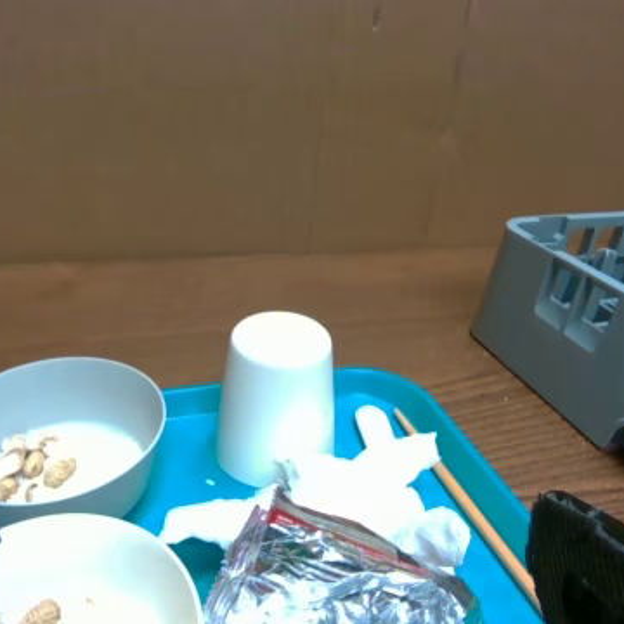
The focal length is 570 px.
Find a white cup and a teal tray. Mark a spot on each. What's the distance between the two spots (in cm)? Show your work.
White cup: pixel (279, 392), depth ≈ 30.4 cm
Teal tray: pixel (189, 482), depth ≈ 32.7 cm
Offset across the image ≈ 7.6 cm
Depth offset = 32.7 − 30.4 = 2.3 cm
Distance = √(offset across the image² + depth offset²) = √(7.6² + 2.3²) = 7.9 cm
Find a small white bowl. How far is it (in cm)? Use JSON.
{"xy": [82, 560], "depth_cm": 24.9}
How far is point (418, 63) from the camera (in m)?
0.571
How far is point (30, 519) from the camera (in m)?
0.249
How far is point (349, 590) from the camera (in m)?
0.209
